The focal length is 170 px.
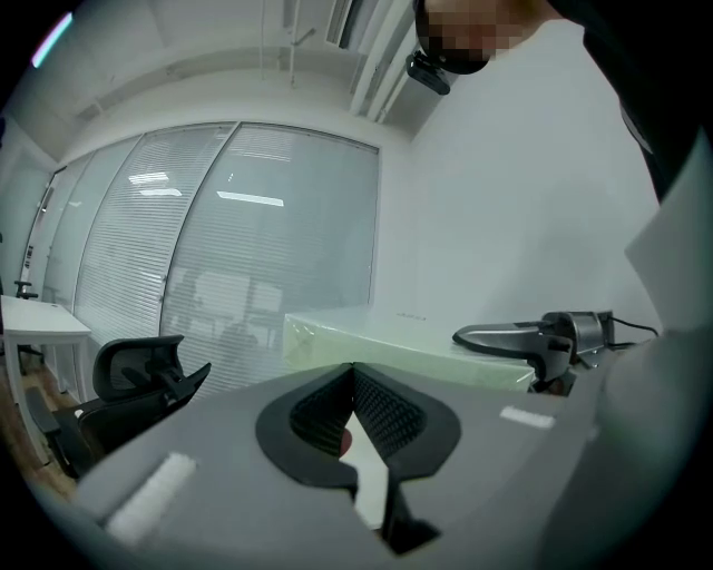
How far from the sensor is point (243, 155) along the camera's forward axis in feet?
2.593

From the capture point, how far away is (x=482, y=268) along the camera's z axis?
56.8cm

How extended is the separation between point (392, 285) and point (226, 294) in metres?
0.863

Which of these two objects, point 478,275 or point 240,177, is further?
point 240,177

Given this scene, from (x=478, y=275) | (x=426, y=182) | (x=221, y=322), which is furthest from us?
(x=426, y=182)

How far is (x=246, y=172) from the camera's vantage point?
0.787 metres

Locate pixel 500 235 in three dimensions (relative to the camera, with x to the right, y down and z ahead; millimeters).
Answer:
(538, -183, 497)

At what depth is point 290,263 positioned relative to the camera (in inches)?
31.55

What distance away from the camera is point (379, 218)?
97.0 centimetres

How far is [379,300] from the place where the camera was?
2.940 ft

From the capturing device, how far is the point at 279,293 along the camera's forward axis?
2.515 ft

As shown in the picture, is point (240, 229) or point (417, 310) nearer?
point (240, 229)

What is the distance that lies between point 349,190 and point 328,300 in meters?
0.675

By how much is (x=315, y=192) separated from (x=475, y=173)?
2.759ft

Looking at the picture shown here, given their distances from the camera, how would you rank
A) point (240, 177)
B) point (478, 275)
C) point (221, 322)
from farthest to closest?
1. point (240, 177)
2. point (221, 322)
3. point (478, 275)

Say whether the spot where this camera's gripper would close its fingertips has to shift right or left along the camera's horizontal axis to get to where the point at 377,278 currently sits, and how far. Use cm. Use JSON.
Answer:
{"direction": "right", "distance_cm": 10.8}

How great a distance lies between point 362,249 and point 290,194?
0.522 meters

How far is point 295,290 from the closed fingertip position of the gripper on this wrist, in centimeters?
74.7

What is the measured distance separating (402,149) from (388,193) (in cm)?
55.5

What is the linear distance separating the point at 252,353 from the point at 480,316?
3.278ft

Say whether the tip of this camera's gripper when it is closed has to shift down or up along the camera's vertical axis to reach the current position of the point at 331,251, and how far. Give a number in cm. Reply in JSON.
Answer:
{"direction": "up", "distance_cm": 23.1}

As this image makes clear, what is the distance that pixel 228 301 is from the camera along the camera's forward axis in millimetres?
691

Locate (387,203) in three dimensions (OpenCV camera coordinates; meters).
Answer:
(0.200, -0.522, 1.004)

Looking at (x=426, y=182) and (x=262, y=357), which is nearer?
(x=262, y=357)

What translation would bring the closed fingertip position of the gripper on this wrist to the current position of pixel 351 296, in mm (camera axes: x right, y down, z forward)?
(-31, 10, 757)

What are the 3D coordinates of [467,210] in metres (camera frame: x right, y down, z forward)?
(0.513, -0.340, 0.655)

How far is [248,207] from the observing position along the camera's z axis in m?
0.772
